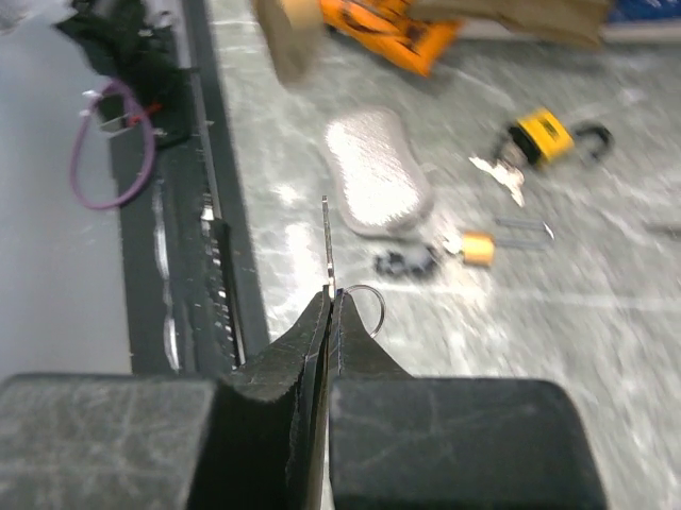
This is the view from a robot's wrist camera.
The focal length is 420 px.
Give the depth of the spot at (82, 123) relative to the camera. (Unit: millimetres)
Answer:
574mm.
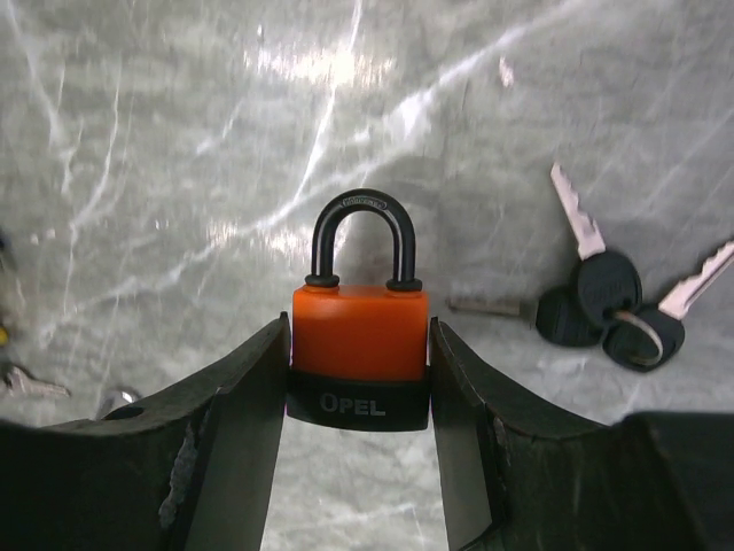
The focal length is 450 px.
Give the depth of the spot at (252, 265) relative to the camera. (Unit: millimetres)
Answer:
179mm.
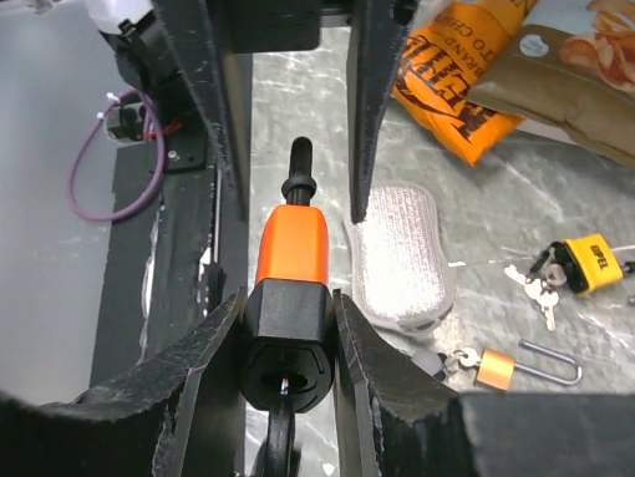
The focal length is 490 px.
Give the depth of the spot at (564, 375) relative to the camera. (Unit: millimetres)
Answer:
410mm.
